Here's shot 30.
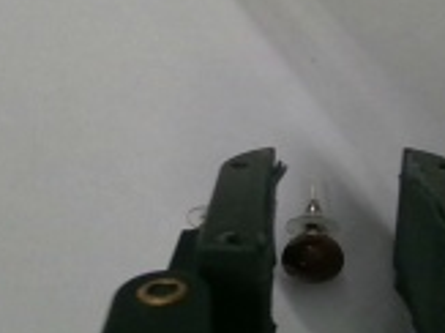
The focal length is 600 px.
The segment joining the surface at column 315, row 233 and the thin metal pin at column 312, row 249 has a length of 3 millimeters.
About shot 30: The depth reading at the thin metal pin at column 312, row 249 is 108 millimeters.
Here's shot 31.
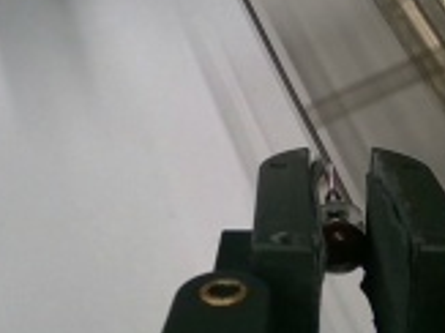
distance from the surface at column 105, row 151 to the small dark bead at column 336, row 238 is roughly 205 millimeters
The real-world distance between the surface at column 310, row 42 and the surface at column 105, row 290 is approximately 147 millimeters.
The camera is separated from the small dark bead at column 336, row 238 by 91 millimeters.
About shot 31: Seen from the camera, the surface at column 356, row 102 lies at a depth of 266 millimeters.
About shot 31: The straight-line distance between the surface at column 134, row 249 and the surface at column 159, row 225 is 15 millimeters.
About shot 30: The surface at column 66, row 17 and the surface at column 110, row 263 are 59 millimeters apart.
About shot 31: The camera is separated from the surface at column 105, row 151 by 282 millimeters.
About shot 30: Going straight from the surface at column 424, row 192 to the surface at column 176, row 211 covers 57 millimeters.
